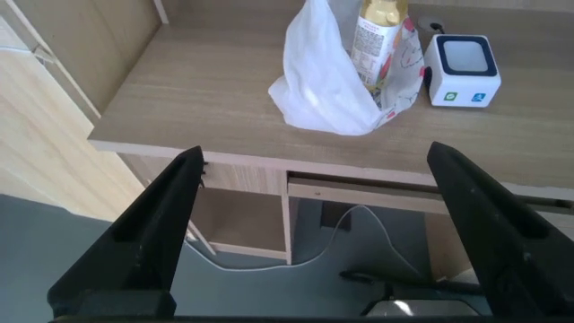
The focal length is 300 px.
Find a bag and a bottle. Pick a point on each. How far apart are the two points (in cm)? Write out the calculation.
Bag: at (321, 97), depth ≈ 41.1 cm
Bottle: at (375, 53), depth ≈ 45.0 cm
Difference in the image plane ≈ 11.5 cm
Depth difference = 45.0 - 41.1 = 3.9 cm
Straight-line distance = sqrt(difference in the image plane^2 + depth difference^2) = sqrt(11.5^2 + 3.9^2) = 12.1 cm
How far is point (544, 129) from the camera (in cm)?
47.1
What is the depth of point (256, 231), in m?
0.98
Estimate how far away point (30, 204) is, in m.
1.21
